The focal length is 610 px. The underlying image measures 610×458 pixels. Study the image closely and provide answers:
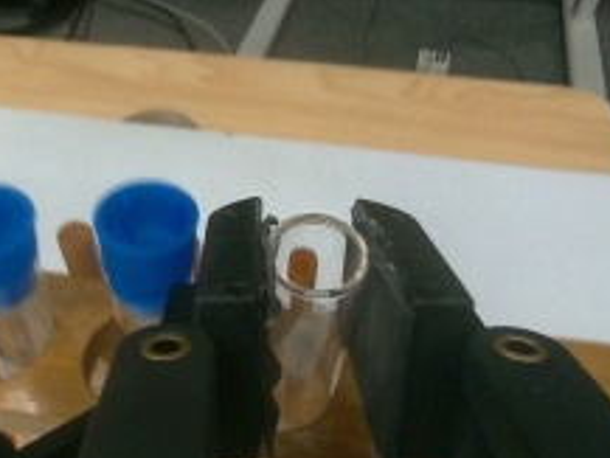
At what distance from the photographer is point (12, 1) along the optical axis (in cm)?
146.0

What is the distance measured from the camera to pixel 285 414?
95mm

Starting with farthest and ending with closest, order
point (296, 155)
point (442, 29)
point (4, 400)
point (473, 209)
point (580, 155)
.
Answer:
1. point (442, 29)
2. point (580, 155)
3. point (296, 155)
4. point (473, 209)
5. point (4, 400)

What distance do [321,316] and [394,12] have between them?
1.623m

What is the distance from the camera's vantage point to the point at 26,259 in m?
0.101

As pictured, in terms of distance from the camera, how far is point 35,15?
1.497 m

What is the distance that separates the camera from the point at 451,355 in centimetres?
7.7

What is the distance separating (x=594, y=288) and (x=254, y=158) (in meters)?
0.153

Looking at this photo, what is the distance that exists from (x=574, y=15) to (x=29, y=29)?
4.397 ft

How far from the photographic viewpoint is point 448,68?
1425mm

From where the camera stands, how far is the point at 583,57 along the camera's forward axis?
140.2 cm

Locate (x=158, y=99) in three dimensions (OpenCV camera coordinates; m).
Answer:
(-0.086, -0.076, 0.352)

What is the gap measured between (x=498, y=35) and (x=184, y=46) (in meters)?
0.770

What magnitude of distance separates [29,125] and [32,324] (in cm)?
22.1

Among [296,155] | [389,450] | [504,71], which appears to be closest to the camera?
[389,450]

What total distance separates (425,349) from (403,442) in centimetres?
1.5

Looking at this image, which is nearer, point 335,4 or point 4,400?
point 4,400

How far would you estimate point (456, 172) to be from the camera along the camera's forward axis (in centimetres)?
28.8

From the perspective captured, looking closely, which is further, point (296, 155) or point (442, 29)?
point (442, 29)

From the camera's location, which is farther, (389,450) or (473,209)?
(473,209)

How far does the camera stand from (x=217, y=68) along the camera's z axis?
373 millimetres

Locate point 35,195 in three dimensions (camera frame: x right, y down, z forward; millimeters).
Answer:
(-124, -16, 270)

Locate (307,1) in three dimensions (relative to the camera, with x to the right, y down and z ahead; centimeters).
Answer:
(0.4, -60.4, 161.8)
